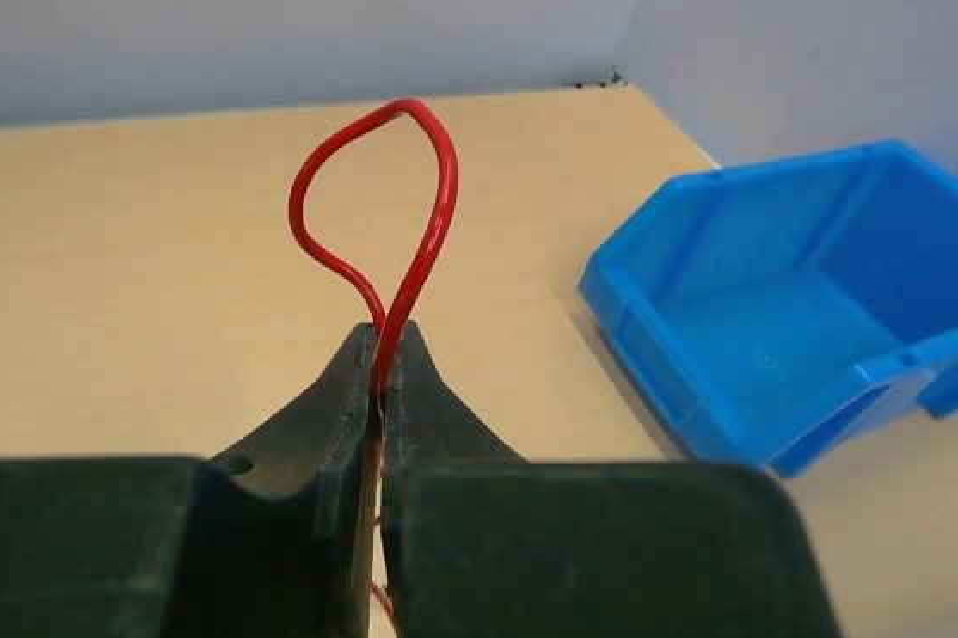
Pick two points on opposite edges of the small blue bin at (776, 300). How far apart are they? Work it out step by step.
Physical span ≈ 17.6 cm
Edge pixels: (756, 165), (807, 467)
Span in the image = √((807 − 756)² + (467 − 165)²) = 306 px
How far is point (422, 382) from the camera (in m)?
0.105
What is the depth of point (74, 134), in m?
0.542
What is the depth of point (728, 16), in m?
0.594
